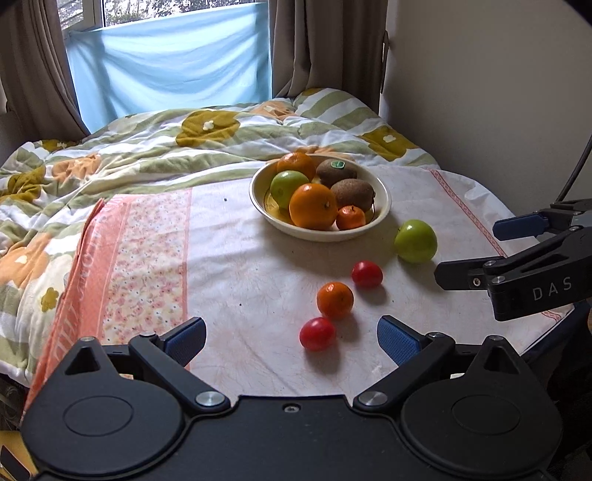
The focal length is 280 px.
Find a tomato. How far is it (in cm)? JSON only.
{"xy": [317, 335], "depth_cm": 24.2}
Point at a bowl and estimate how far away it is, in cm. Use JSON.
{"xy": [383, 199], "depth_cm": 37.8}
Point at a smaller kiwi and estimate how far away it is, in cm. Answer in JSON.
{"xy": [356, 192], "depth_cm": 35.5}
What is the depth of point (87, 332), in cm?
24.8
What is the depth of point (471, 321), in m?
0.272
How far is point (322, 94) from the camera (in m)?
1.108
